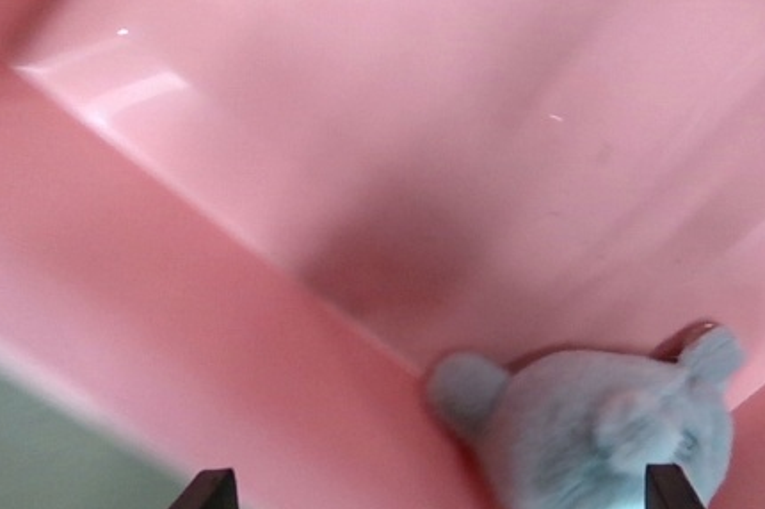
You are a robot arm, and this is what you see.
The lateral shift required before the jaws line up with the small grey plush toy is 3.7cm right.
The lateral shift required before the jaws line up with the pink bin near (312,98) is 4.8cm left.
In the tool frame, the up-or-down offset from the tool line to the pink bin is 9.5cm up.
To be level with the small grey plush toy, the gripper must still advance 6.1cm.
